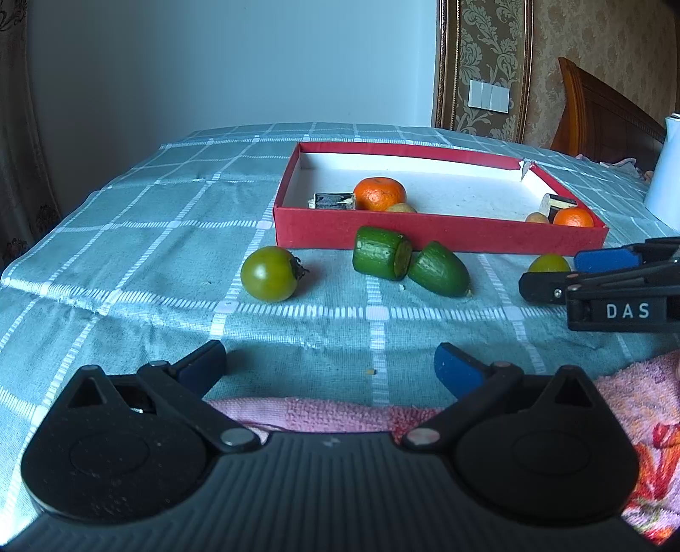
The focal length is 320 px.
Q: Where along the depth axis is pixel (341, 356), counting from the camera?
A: 16 cm
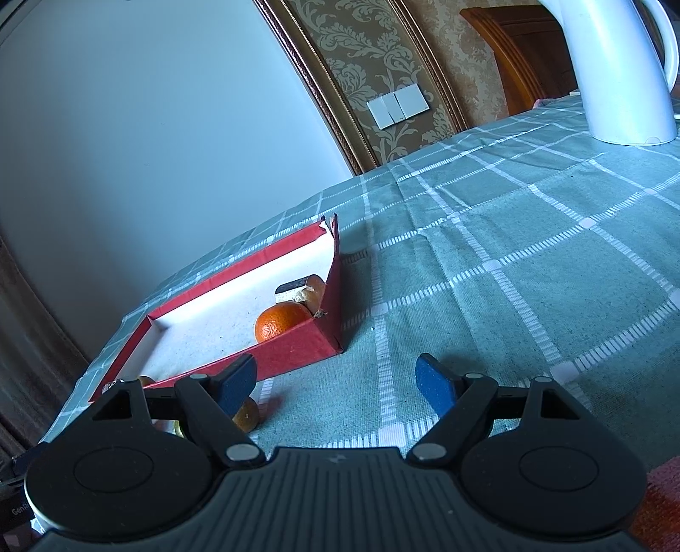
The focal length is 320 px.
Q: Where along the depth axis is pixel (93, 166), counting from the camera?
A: 75 cm
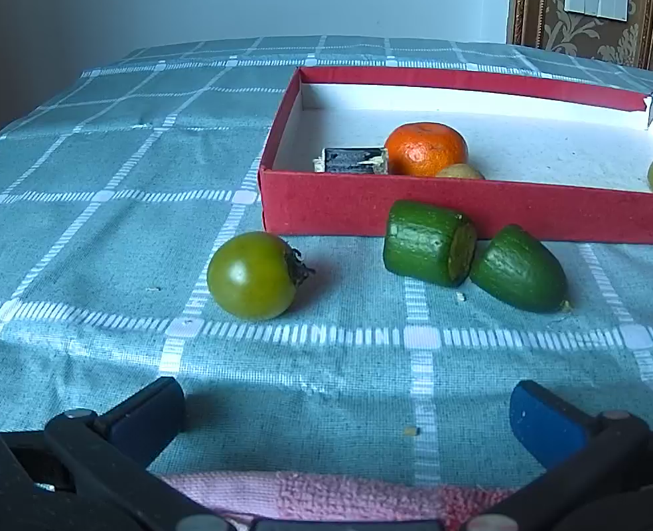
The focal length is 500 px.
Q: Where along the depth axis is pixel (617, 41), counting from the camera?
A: 85 cm
